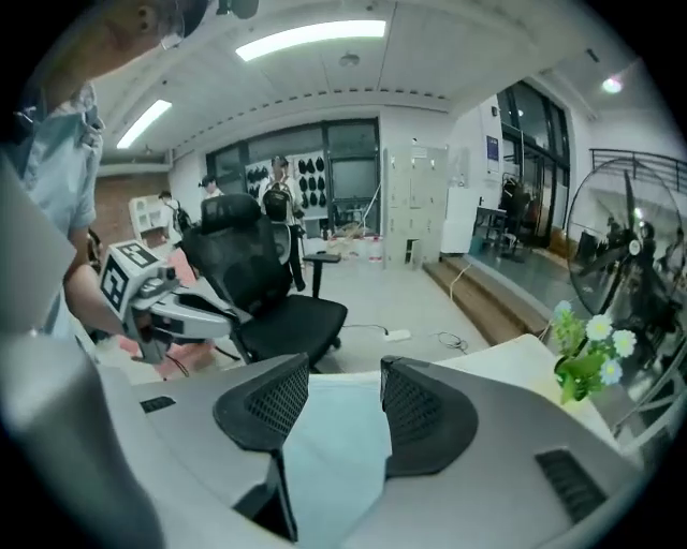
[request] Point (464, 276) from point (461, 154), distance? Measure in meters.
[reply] 1.85 metres.
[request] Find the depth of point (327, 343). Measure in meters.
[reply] 0.74 metres.
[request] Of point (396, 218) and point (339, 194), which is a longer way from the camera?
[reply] Point (339, 194).
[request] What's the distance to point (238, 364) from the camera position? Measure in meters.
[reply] 1.05 metres.
